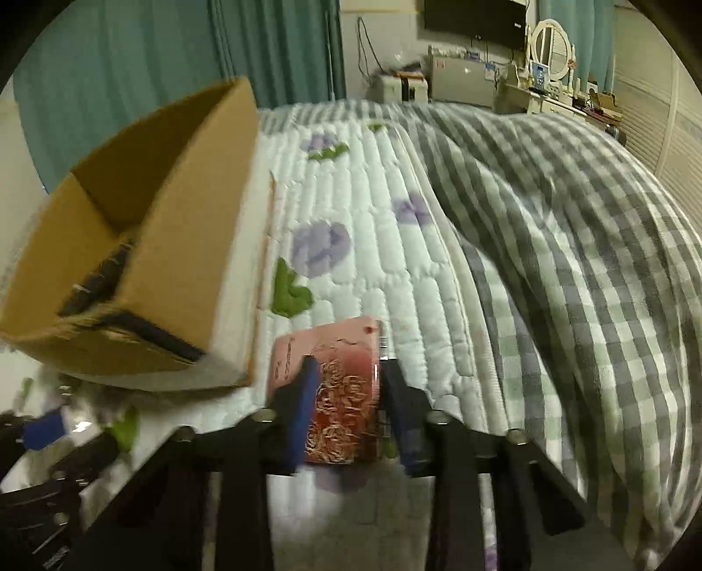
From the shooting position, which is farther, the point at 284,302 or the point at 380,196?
the point at 380,196

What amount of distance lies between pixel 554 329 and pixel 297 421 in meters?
0.115

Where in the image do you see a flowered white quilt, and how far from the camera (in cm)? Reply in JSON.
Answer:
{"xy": [372, 211], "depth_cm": 18.7}

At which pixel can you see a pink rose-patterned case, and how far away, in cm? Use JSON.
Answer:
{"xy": [342, 409], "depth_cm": 11.0}

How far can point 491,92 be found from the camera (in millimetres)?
1100

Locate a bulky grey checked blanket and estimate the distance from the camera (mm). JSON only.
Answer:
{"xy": [569, 262], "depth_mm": 107}

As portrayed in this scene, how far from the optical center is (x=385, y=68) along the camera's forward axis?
1325mm

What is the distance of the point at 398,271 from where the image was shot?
152mm

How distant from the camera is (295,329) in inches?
6.01

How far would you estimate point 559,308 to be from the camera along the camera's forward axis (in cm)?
9.8

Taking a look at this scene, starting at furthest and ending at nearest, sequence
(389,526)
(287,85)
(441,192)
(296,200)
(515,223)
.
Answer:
(287,85)
(296,200)
(441,192)
(515,223)
(389,526)

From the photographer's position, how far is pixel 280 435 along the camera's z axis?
0.227 feet

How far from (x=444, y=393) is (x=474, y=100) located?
1730 millimetres

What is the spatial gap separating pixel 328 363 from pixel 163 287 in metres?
0.079

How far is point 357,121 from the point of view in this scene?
287 millimetres

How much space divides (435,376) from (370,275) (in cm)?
6.9

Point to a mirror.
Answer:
(553, 48)

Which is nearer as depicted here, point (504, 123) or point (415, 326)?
point (415, 326)

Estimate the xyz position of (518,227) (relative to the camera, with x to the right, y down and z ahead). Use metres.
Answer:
(0.095, -0.038, 0.128)

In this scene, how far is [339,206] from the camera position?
196 millimetres

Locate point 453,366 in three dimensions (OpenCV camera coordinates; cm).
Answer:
(4.8, 3.3, 11.5)
